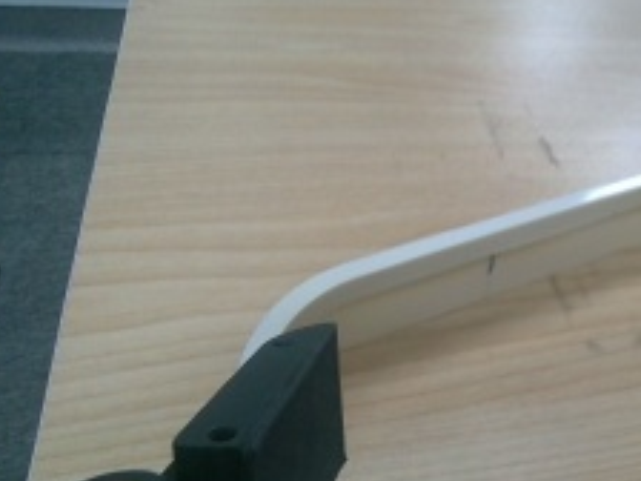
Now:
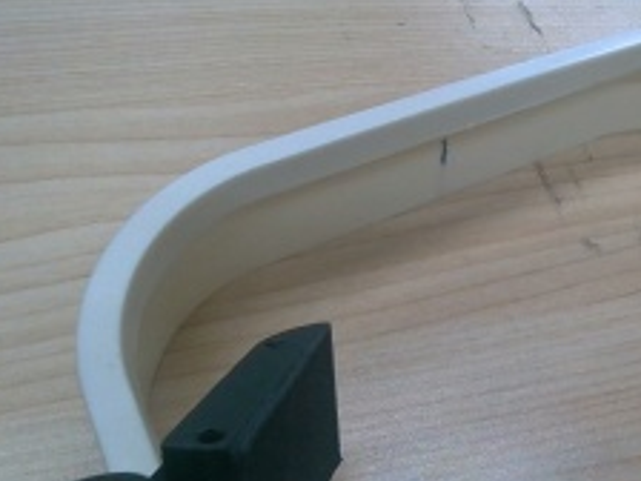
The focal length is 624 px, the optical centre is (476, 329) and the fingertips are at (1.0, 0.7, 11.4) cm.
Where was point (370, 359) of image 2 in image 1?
[410, 434]
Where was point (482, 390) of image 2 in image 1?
[500, 463]
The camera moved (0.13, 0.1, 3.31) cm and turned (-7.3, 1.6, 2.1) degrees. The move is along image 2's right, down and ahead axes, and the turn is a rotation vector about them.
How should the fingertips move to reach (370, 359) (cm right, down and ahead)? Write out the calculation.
Same point in image 1: (410, 434)
Lens distortion: small
Corrected for the turn = (410, 434) rotated by (7.3, -1.6, -2.1) degrees = (396, 356)
Shift in x = 396 - 370 = 26 px
Pixels from centre = 396 - 476 = -80 px
Depth = (focal length · move right - pixels from centre · move ahead) / shift = (624 · 0.13 - (-80) · 3.31) / 26 = (81.12 - (-264.8)) / 26 = 345.92 / 26 = 13.3 cm
Right of the camera = (x - centre x) · depth / focal length = (370 - 476) · 13.3 / 624 = -2.3 cm
Down from the camera = (y - centre y) · depth / focal length = (359 - 329) · 13.3 / 624 = 0.6 cm
From the fingertips = (right, down, depth) - fingertips = (-2.3, 0.6, 13.3) - (1.0, 0.7, 11.4) = (-3.3, -0.1, 1.9) cm
Is that point where the fingertips would close? no
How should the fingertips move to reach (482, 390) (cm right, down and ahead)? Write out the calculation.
Same point in image 1: (500, 463)
Lens distortion: small
Corrected for the turn = (500, 463) rotated by (7.3, -1.6, -2.1) degrees = (486, 381)
Shift in y = 381 - 390 = -9 px, too small to triangulate
Estimated depth ≈ 13.1 cm
Right of the camera = (x - centre x) · depth / focal length = (482 - 476) · 13.1 / 624 = 0.1 cm
Down from the camera = (y - centre y) · depth / focal length = (390 - 329) · 13.1 / 624 = 1.3 cm
From the fingertips = (right, down, depth) - fingertips = (0.1, 1.3, 13.1) - (1.0, 0.7, 11.4) = (-0.9, 0.6, 1.7) cm
Is that point where the fingertips would close? no
